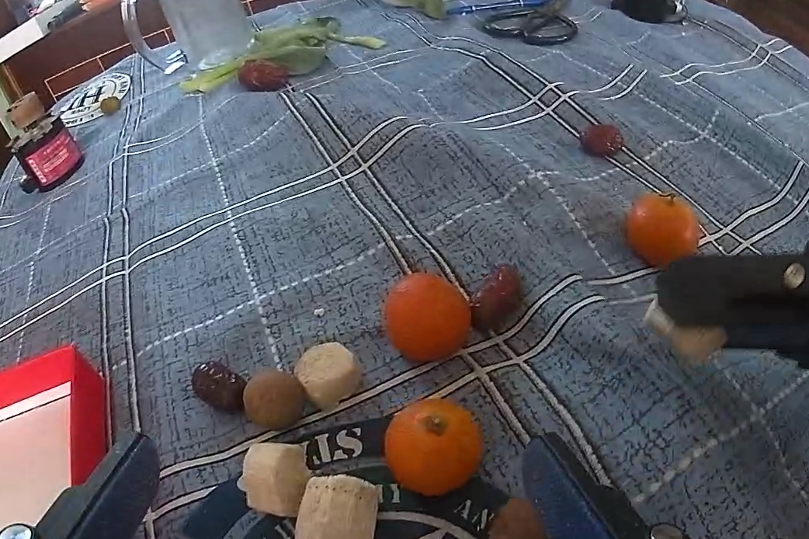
Moving the dark red fruit at pixel (x=602, y=139) toward the orange at pixel (x=425, y=314): is that a move to the left or to the right in this view?
Answer: left
In the image, should the dark red fruit at pixel (x=602, y=139) move up or down to reach the orange at pixel (x=425, y=314)?
Answer: down
Given a 0.05 meters finger opening, is the orange at pixel (x=425, y=314) too wide?
Answer: no
